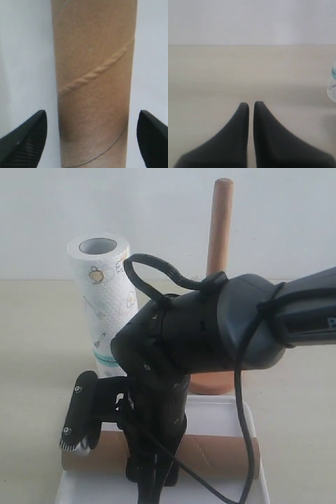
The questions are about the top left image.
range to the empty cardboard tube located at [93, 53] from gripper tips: 56 millimetres.
